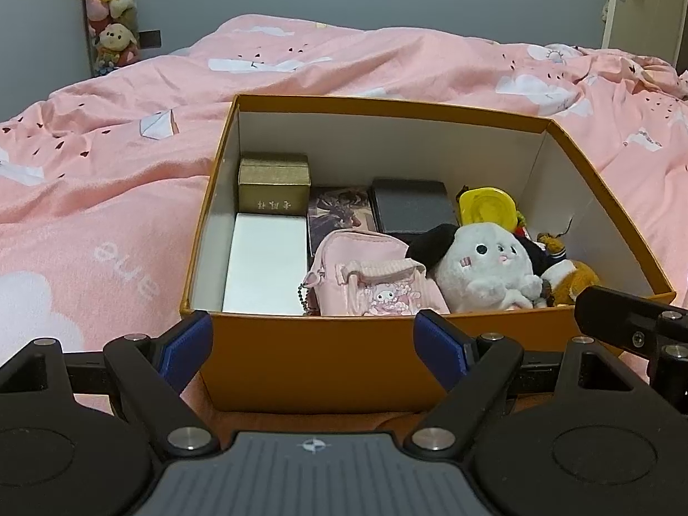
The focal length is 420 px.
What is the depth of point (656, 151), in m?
0.52
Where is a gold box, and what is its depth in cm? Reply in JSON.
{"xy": [274, 183], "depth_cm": 33.2}
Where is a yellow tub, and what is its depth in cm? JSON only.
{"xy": [487, 209], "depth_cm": 32.9}
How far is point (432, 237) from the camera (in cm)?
28.1
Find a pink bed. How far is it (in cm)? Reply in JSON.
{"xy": [33, 192], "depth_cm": 29.0}
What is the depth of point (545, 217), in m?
0.36
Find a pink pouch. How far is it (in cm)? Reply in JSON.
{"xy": [367, 284], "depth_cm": 26.3}
